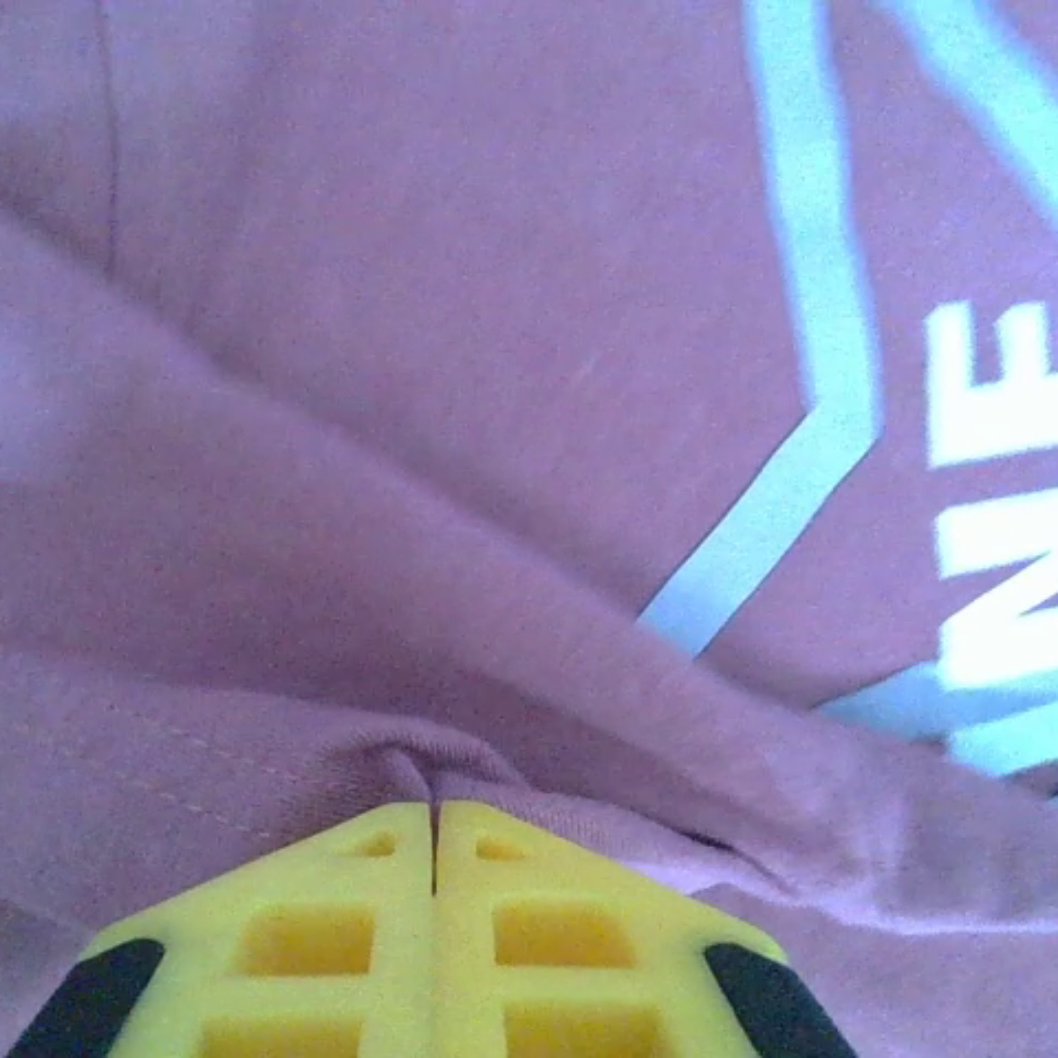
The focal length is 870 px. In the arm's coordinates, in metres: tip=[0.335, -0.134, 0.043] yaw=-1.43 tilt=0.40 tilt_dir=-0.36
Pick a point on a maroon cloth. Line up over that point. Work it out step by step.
Maroon cloth: at (369, 441)
Where the gripper would land: (413, 811)
Gap right in the image ≈ -0.003 m
Gap up in the image ≈ 0.045 m
Image right, in the arm's axes = (cos(yaw), sin(yaw)) = (cos(-1.43), sin(-1.43)) = (0.140, -0.990)
Image up, in the arm's axes = (-sin(yaw), cos(yaw)) = (0.990, 0.140)
Move = gap right × image right + gap up × image up = -0.003 × (0.140, -0.990) + 0.045 × (0.990, 0.140) = (0.044, 0.009) m
Target = tip + move = (0.335, -0.134) + (0.044, 0.009) = (0.379, -0.125) m
Length of the move = √(0.044² + 0.009²) = 0.045 m
Lined up before moving (within 0.02 m)? 0.045 ≥ 0.02, so no
